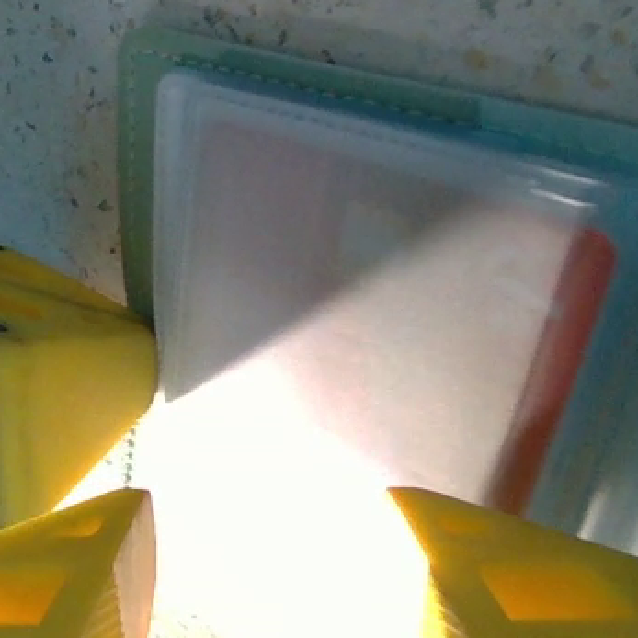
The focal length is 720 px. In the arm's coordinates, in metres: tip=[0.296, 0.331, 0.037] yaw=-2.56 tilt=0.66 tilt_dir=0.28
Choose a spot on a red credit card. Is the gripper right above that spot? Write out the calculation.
Red credit card: at (561, 342)
Spot straight below the gripper: (344, 457)
Error right in the image ≈ 0.029 m
Error up in the image ≈ 0.025 m
Image right, in the arm's axes = (cos(yaw), sin(yaw)) = (cos(-2.56), sin(-2.56)) = (-0.836, -0.549)
Image up, in the arm's axes = (-sin(yaw), cos(yaw)) = (0.549, -0.836)
Move = error right × image right + error up × image up = 0.029 × (-0.836, -0.549) + 0.025 × (0.549, -0.836) = (-0.011, -0.037) m
New position = tip + move = (0.296, 0.331) + (-0.011, -0.037) = (0.285, 0.294) m
Length of the move = √((-0.011)² + (-0.037)²) = 0.039 m
Lined up (within 0.02 m)? 0.039 ≥ 0.02, so no
